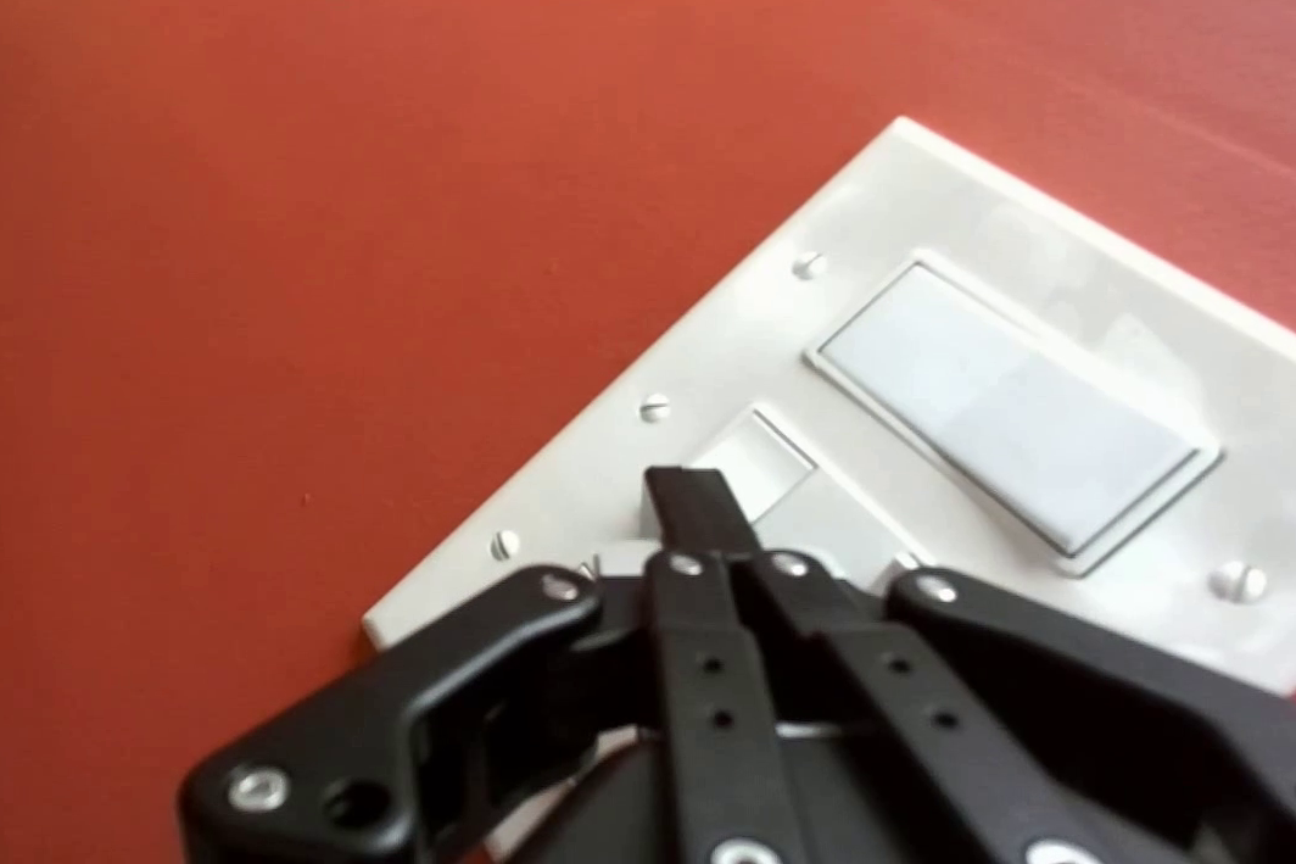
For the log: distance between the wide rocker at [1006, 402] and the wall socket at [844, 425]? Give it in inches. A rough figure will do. 1 in
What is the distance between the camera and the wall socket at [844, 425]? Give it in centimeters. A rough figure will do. 17 cm
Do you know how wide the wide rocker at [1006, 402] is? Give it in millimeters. 32 mm
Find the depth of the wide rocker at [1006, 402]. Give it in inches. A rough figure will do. 6 in
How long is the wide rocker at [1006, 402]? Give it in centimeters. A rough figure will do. 6 cm
